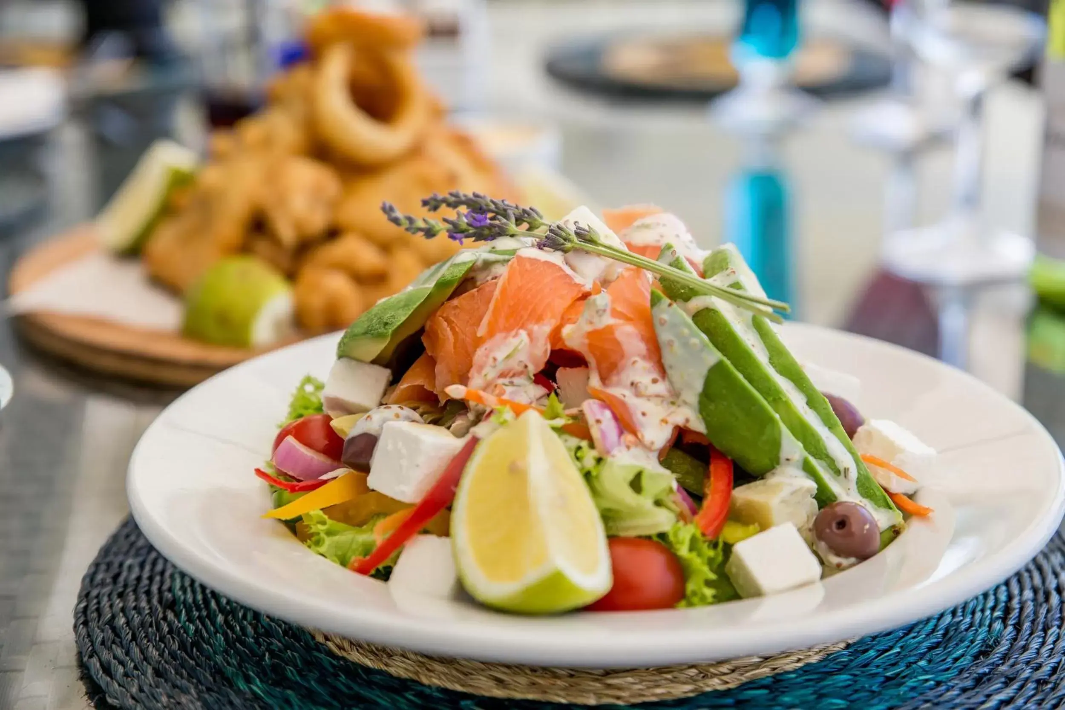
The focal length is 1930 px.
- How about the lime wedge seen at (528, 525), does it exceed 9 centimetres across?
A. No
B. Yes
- A
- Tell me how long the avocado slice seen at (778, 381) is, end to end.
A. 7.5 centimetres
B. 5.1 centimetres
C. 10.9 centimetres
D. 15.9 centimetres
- C
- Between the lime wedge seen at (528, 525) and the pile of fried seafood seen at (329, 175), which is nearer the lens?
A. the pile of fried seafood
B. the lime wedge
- B
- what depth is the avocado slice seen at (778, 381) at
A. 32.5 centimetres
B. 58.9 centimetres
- B
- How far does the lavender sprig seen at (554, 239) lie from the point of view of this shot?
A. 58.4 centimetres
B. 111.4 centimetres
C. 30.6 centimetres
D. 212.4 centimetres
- A
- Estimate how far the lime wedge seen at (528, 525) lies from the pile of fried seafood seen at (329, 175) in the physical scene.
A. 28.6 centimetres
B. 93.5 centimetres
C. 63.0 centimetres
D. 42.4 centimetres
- D
